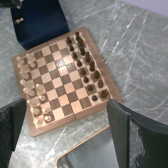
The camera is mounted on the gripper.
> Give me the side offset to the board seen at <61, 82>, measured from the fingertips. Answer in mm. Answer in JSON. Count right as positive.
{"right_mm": -30}
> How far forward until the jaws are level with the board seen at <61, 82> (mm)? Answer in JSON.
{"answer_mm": 230}
